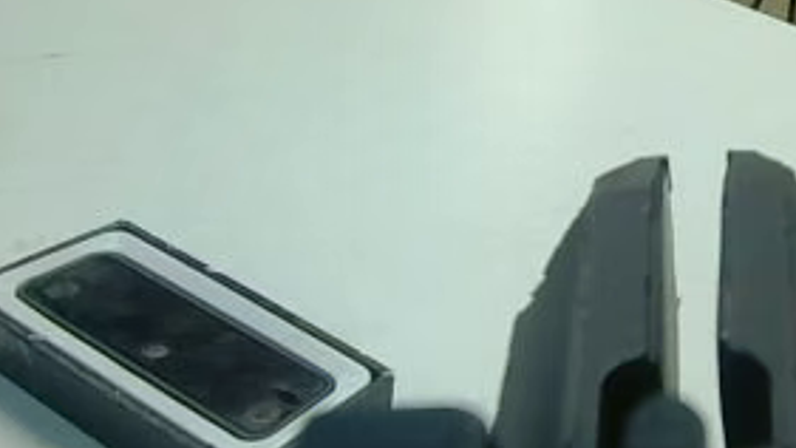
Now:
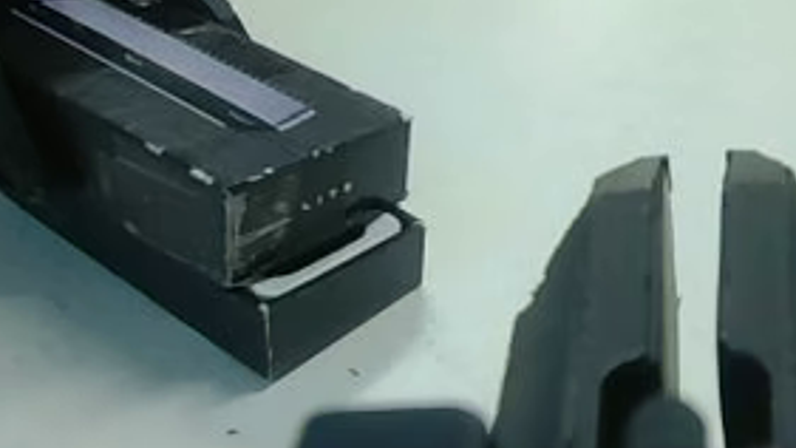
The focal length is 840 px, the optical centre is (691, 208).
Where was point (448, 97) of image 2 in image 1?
[397, 226]
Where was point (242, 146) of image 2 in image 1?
moved
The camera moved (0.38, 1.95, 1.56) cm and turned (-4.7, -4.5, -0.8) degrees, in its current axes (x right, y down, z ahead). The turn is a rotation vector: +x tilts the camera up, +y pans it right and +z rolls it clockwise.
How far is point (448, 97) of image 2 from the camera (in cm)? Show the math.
Match in image 1: (397, 226)
Lens distortion: small
Corrected for the turn = (397, 226) rotated by (4.7, 4.5, 0.8) degrees = (469, 154)
Shift in y = 154 - 97 = 57 px
Pixels from centre = 154 - 208 = -54 px
Depth = (focal length × move down - pixels from centre × move ahead) / shift = (840 × 1.95 - (-54) × 1.56) / 57 = (1638 - (-84.24)) / 57 = 1722.24 / 57 = 30.2 cm
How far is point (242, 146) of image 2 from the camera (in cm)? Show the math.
Match in image 1: it moved, so can't triangulate
Depth by eye ≈ 18.0 cm
